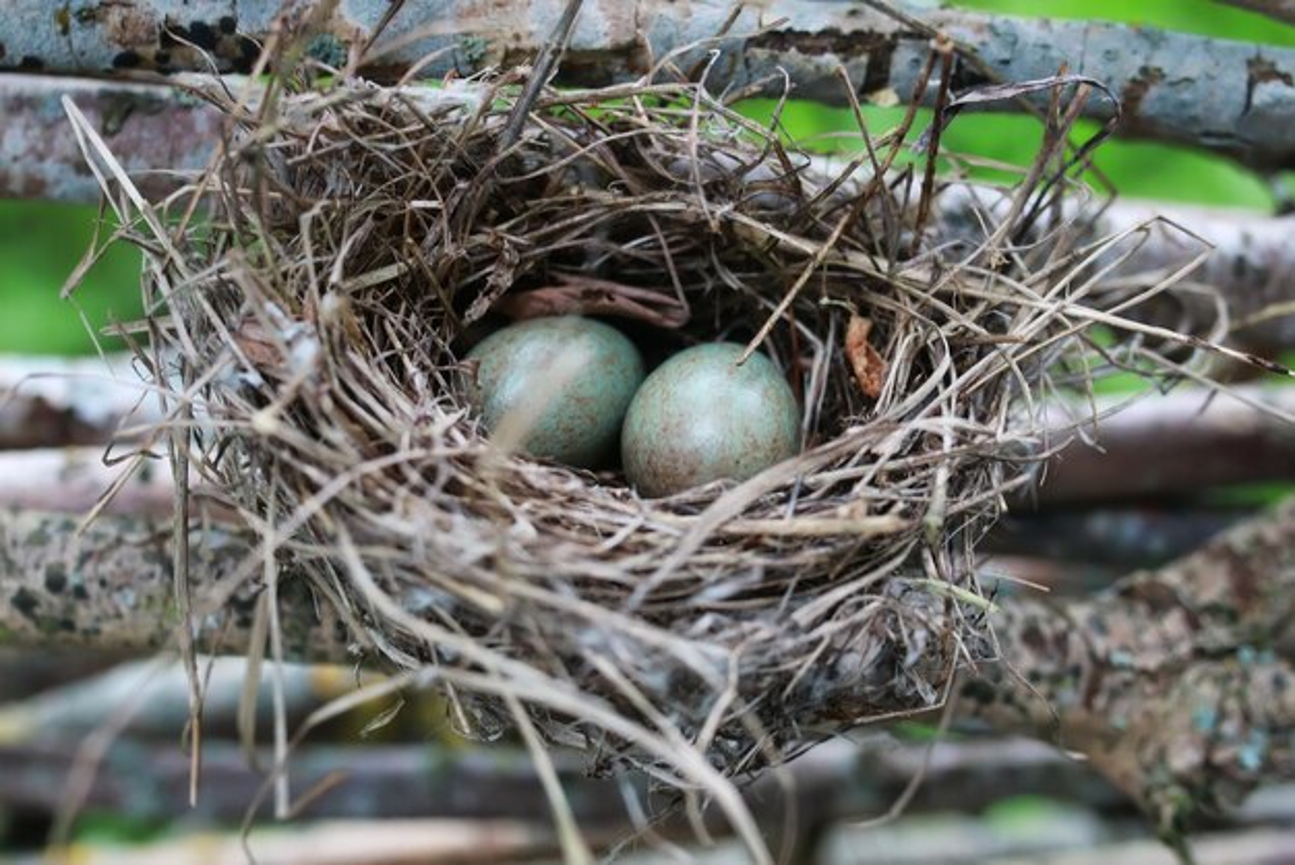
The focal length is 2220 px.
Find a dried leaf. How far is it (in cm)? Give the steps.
Location: (865, 356)
Edge pixels: (853, 315), (876, 398)
Size in pixels = sqrt((876 - 853)**2 + (398 - 315)**2) = 86 px
Real size ~ 1.3 cm
Distance from the camera = focal length * real size / size in pixels = 2220 * 1.3 / 86 = 33.6 cm
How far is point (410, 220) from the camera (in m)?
0.34
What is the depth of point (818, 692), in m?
0.30
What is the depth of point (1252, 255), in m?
0.44
